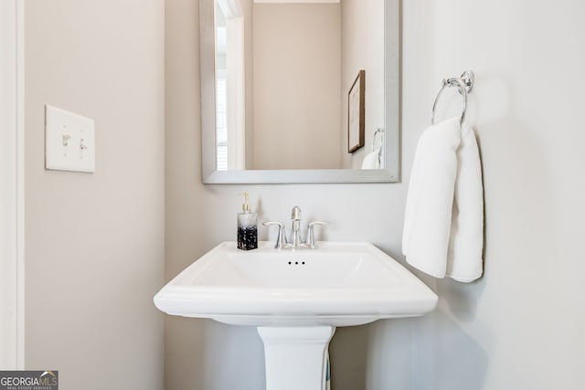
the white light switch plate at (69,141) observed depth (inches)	26
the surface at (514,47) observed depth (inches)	25
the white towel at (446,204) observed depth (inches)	28
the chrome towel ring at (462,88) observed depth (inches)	29
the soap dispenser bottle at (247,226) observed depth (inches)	38
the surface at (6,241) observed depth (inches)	22
